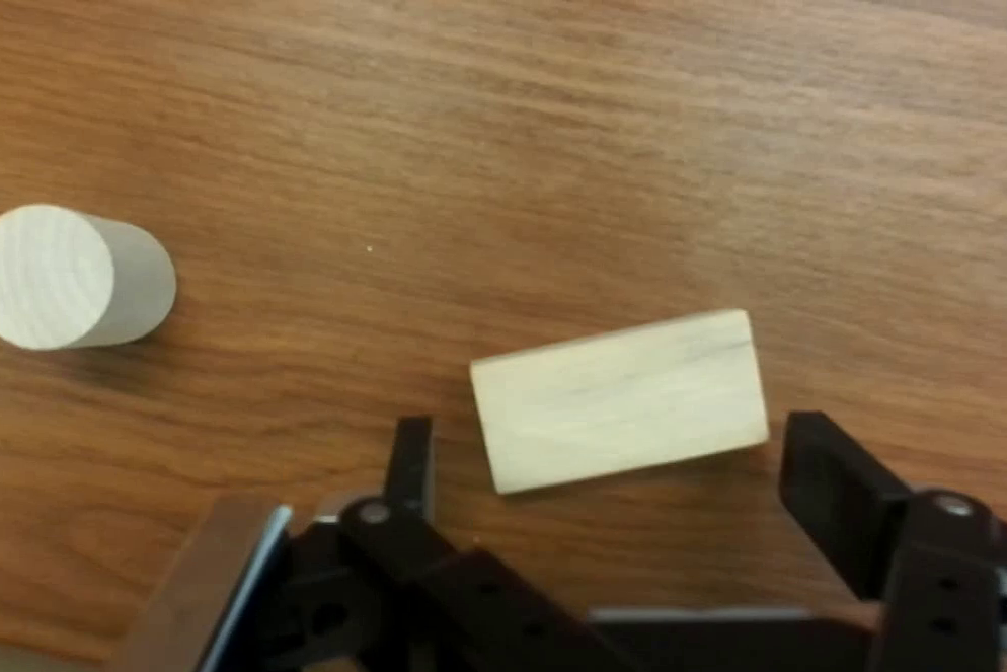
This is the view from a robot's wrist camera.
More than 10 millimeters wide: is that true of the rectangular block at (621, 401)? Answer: yes
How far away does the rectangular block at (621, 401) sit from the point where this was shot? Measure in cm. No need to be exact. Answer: The depth is 17 centimeters.
